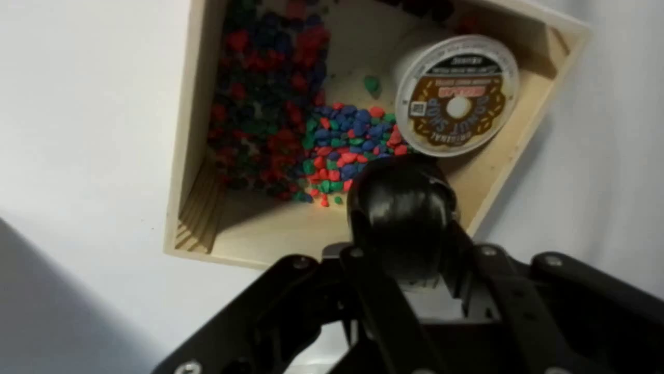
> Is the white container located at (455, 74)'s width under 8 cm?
Yes.
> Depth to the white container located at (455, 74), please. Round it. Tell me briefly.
Looking through the camera, the white container located at (455, 74) is about 15 cm away.
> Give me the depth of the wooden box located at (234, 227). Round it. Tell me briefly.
The distance between the lens and the wooden box located at (234, 227) is 19 cm.
